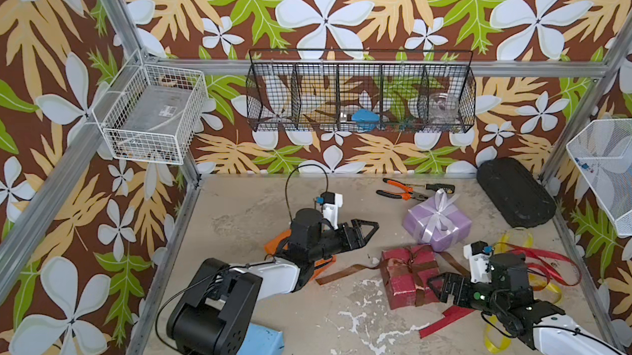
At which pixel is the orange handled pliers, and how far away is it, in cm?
(409, 194), 116.7 cm
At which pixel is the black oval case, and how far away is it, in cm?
(525, 201), 108.9 cm
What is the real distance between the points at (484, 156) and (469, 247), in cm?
49.9
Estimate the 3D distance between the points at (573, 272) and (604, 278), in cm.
7.4
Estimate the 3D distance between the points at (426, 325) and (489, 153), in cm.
61.8
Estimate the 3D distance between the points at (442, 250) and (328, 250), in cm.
36.9
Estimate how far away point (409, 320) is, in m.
0.926
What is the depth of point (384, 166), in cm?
125.2
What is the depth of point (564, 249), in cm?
107.0
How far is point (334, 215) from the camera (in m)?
0.853
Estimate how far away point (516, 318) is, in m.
0.651
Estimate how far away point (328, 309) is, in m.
0.938
